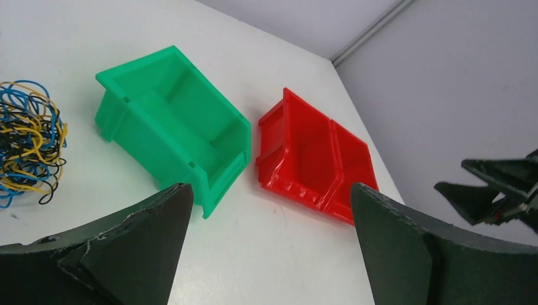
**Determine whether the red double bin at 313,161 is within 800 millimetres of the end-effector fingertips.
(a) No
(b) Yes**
(b)

